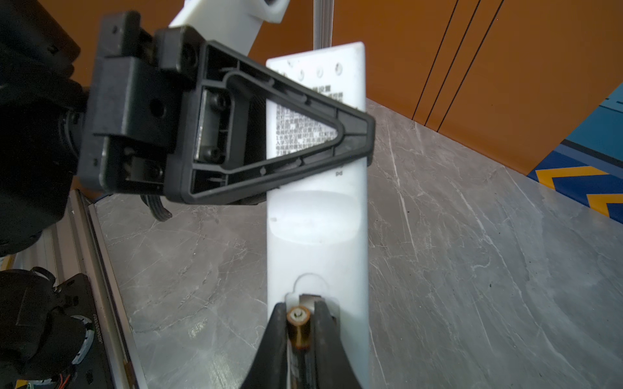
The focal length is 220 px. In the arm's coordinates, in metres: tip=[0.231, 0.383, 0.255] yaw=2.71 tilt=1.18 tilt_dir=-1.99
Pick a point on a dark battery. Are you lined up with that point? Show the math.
Dark battery: at (299, 323)
Where the gripper would land if lowered vertically: (301, 312)
Offset right in the picture ~ 0.000 m
Offset up in the picture ~ -0.004 m
Picture right, in the arm's axes = (cos(yaw), sin(yaw)) = (cos(2.71), sin(2.71)) = (-0.908, 0.418)
Picture up, in the arm's axes = (-sin(yaw), cos(yaw)) = (-0.418, -0.908)
Move = offset right * picture right + offset up * picture up = 0.000 * (-0.908, 0.418) + (-0.004) * (-0.418, -0.908) = (0.002, 0.004) m
Goal = tip + move = (0.231, 0.383) + (0.002, 0.004) = (0.233, 0.387) m
Length of the move = sqrt(0.002**2 + 0.004**2) = 0.004 m
Lined up (within 0.02 m)? 0.004 < 0.02, so yes
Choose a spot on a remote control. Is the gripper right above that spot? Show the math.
Remote control: at (317, 219)
Where the gripper would land if lowered vertically: (301, 312)
Offset right in the picture ~ 0.008 m
Offset up in the picture ~ 0.031 m
Picture right, in the arm's axes = (cos(yaw), sin(yaw)) = (cos(2.71), sin(2.71)) = (-0.908, 0.418)
Picture up, in the arm's axes = (-sin(yaw), cos(yaw)) = (-0.418, -0.908)
Move = offset right * picture right + offset up * picture up = 0.008 * (-0.908, 0.418) + 0.031 * (-0.418, -0.908) = (-0.020, -0.025) m
Goal = tip + move = (0.231, 0.383) + (-0.020, -0.025) = (0.211, 0.358) m
Length of the move = sqrt((-0.020)**2 + (-0.025)**2) = 0.032 m
Lined up (within 0.02 m)? 0.032 >= 0.02, so no
